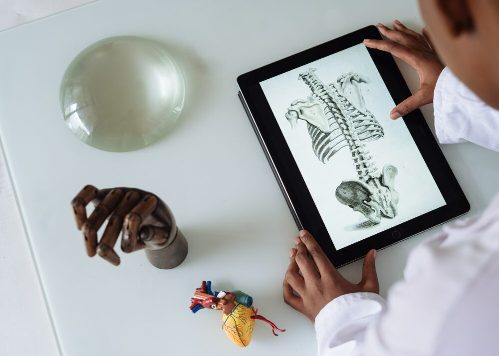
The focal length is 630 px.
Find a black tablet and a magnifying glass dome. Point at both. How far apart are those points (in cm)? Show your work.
Black tablet: pixel (349, 147), depth: about 92.1 cm
Magnifying glass dome: pixel (122, 93), depth: about 88.4 cm
Gap in the image plane: about 33.5 cm
Depth gap = 92.1 - 88.4 = 3.7 cm
Straight-line distance = sqrt(gap in the image plane^2 + depth gap^2) = sqrt(33.5^2 + 3.7^2) = 33.7 cm
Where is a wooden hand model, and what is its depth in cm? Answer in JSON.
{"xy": [132, 224], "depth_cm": 71.6}
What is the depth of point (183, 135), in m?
0.937
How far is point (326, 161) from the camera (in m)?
0.913
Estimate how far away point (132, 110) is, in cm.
88.8
